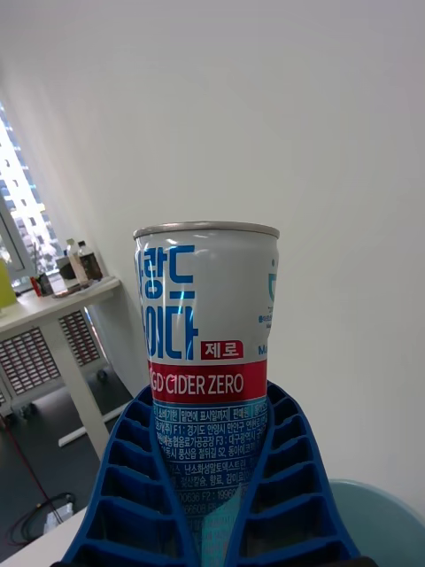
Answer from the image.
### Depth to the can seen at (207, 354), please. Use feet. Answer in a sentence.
The camera is separated from the can seen at (207, 354) by 0.3 feet.

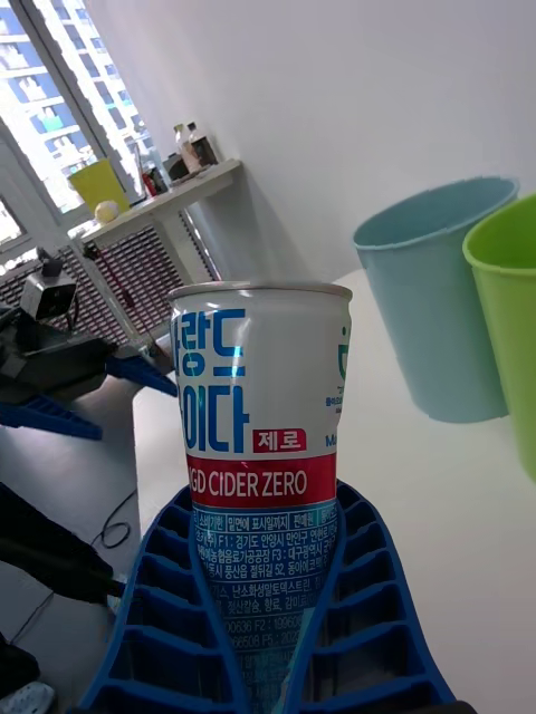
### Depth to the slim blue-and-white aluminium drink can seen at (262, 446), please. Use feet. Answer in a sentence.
The camera is separated from the slim blue-and-white aluminium drink can seen at (262, 446) by 0.3 feet.

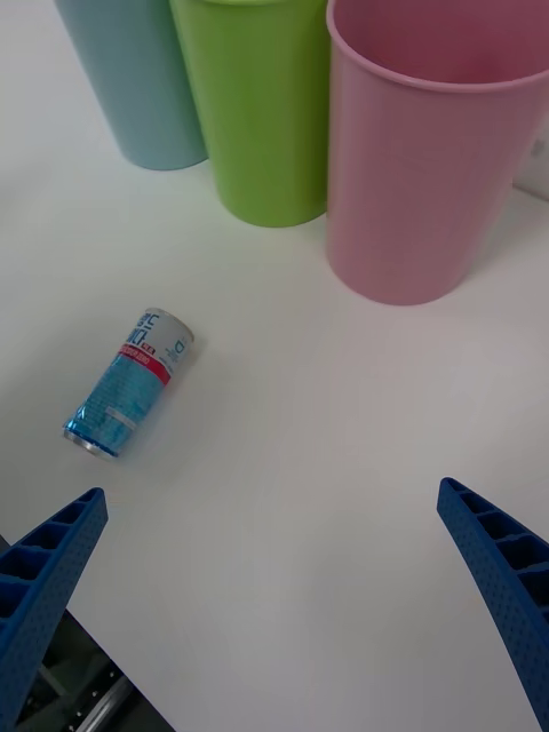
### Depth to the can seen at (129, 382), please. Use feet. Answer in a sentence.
The camera is separated from the can seen at (129, 382) by 1.2 feet.

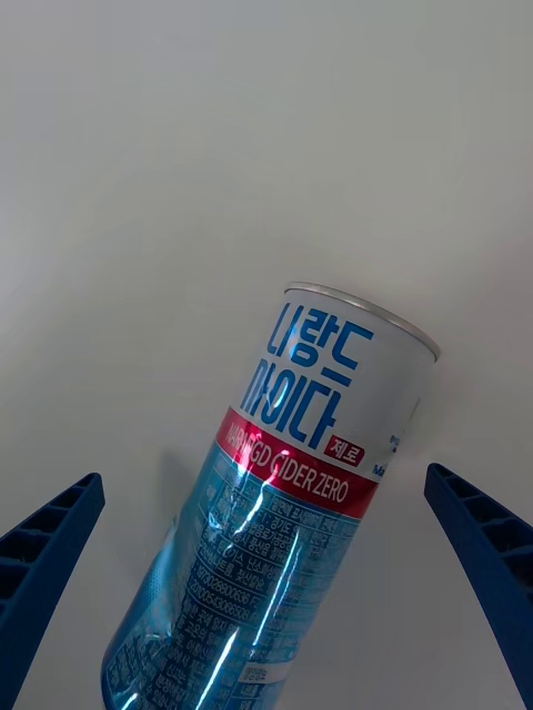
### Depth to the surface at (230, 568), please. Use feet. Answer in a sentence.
The camera is separated from the surface at (230, 568) by 0.4 feet.

